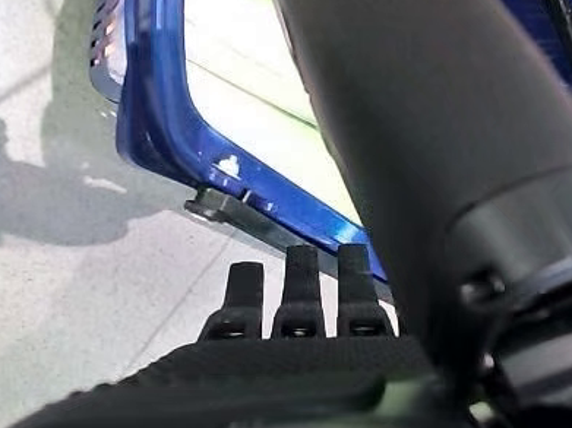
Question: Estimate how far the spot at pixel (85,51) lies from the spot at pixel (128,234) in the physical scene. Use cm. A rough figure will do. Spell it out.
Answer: Nineteen centimetres.

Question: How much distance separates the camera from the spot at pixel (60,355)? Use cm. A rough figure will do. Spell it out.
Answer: Fifty centimetres.

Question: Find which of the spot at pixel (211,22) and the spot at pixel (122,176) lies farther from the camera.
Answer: The spot at pixel (122,176).

